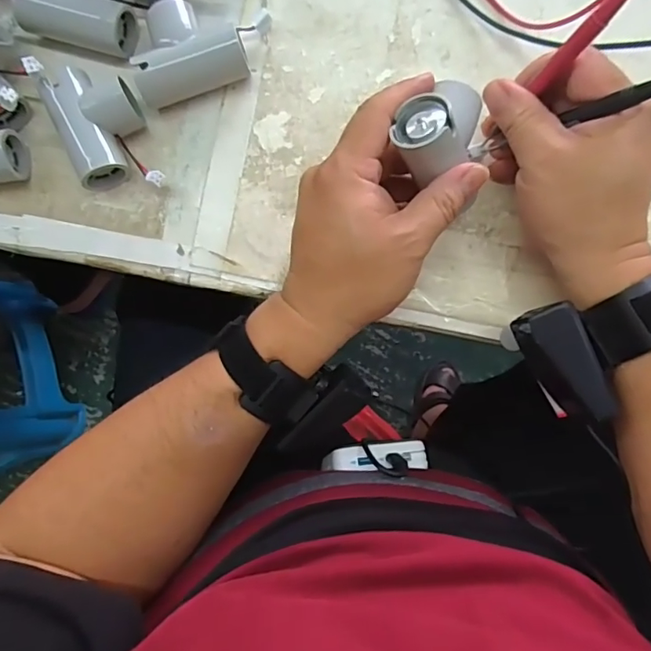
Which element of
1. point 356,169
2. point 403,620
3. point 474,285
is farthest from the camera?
point 474,285

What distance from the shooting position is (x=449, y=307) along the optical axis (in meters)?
0.349

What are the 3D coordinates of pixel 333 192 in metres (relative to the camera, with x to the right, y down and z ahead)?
(0.004, -0.071, 0.273)

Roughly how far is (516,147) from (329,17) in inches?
6.82

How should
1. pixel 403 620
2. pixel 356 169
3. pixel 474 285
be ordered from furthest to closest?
pixel 474 285 > pixel 356 169 > pixel 403 620

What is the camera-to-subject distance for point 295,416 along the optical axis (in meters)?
0.326

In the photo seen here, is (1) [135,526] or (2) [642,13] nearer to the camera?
(1) [135,526]

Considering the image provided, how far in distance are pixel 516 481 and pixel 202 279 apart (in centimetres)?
62.6

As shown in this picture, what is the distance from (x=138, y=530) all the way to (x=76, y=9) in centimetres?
33.6

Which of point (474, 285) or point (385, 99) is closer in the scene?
point (385, 99)

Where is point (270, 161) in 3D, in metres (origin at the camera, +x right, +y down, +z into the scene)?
(-0.038, -0.115, 0.358)

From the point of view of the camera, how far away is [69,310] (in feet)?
3.548

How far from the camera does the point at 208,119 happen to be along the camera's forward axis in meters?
0.360

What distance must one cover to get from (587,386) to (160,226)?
291 millimetres

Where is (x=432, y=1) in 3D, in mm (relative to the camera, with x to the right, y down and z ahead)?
(76, -231, 363)

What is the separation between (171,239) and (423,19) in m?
0.237

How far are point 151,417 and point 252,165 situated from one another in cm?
18.5

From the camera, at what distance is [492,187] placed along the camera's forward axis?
0.356 meters

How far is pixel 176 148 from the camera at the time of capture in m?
0.361

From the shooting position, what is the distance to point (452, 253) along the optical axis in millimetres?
350

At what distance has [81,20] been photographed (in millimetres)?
341

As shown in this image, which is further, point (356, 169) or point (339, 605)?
point (356, 169)

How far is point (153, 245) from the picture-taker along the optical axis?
35.9cm
